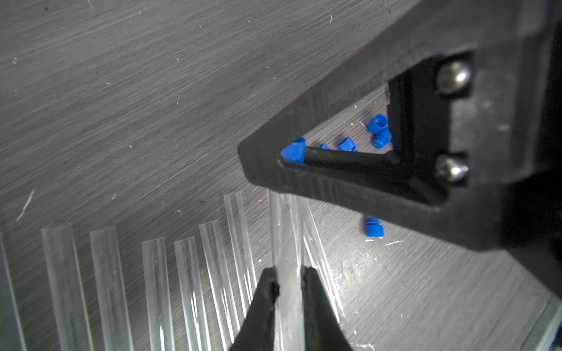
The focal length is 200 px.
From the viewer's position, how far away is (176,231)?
0.169 meters

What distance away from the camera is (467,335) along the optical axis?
19.9 centimetres

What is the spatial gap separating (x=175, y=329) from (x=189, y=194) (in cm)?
10.1

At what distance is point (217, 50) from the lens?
21.1 centimetres

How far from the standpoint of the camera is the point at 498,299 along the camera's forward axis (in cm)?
21.2

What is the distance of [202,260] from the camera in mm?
168

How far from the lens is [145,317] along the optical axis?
6.05 inches

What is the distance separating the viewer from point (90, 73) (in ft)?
0.602

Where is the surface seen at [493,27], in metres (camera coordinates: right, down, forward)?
(0.044, -0.028, 0.041)

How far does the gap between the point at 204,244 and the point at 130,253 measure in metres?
0.058

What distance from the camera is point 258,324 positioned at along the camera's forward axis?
2.58 inches

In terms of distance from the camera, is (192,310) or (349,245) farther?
(349,245)

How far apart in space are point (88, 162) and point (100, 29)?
127 mm

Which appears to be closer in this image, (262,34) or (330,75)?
(330,75)

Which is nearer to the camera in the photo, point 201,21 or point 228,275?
point 228,275

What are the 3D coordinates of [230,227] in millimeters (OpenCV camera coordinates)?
(-47, 48, 177)

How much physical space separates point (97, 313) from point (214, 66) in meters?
0.224

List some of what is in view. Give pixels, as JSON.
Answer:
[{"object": "blue stopper", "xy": [293, 152]}, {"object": "clear test tube", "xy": [287, 237]}]
